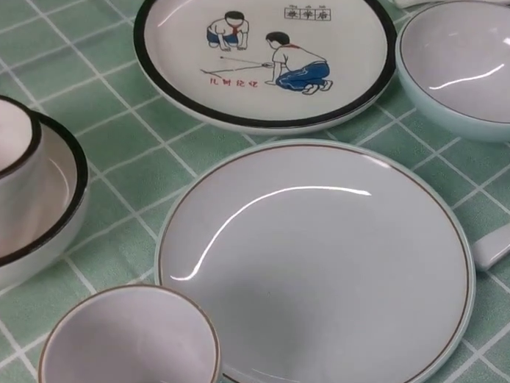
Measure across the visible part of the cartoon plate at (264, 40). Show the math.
Actual size ≈ 18.2 cm
Edge pixels: (136, 51), (394, 51)
Size in pixels = 394 - 136 = 258 px
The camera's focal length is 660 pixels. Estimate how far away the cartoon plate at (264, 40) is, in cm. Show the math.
Distance = focal length · actual size / size in pixels = 660 · 18.2 / 258 = 46.6 cm
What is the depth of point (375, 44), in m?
0.495
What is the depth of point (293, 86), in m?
0.478
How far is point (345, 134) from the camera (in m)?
0.464
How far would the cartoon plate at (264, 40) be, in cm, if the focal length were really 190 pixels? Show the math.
Distance = focal length · actual size / size in pixels = 190 · 18.2 / 258 = 13.4 cm
